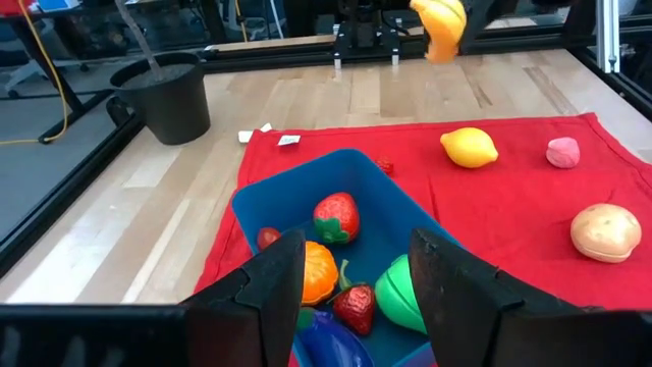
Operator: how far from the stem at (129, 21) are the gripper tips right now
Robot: about 0.449m
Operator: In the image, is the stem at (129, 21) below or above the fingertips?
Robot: above
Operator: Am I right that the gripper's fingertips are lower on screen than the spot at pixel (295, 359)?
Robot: no
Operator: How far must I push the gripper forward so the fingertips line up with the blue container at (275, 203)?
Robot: about 0.189m
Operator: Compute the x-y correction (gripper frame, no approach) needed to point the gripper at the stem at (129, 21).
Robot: left 0.257m, then up 0.109m
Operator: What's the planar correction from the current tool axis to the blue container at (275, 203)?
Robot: left 0.060m, then down 0.065m
